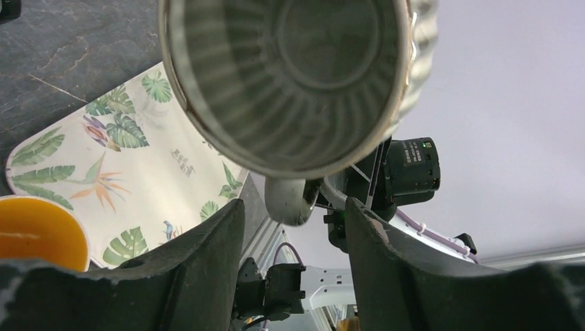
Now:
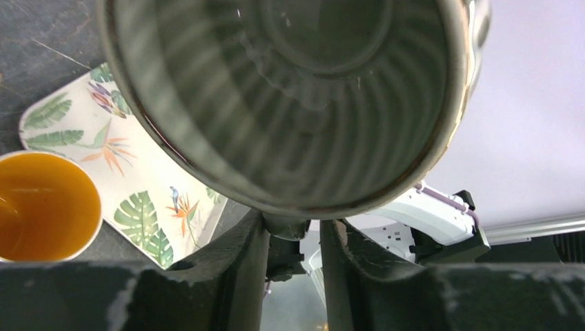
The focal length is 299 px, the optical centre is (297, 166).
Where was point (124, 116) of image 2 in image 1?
[119, 149]
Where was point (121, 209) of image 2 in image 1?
[111, 247]
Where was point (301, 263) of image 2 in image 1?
[301, 301]
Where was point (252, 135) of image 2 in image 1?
moved
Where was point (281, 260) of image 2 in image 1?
[279, 296]
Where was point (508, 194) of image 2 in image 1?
[510, 224]
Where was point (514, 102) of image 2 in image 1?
[512, 132]
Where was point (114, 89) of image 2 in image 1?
[110, 122]
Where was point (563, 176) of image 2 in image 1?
[566, 205]
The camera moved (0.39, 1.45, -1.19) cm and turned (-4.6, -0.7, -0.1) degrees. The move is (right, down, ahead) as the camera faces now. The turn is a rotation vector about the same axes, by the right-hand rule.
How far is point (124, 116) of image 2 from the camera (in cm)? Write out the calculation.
Match in image 1: (119, 149)
Lens distortion: small
With the camera's turn undone = (119, 149) rotated by (4.6, 0.7, 0.1) degrees = (123, 125)
Parallax in y = 125 - 116 = 9 px, too small to triangulate
Depth ~ 43.5 cm
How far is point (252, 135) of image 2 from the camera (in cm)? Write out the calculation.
Match in image 1: it moved, so can't triangulate
Depth ~ 11.0 cm
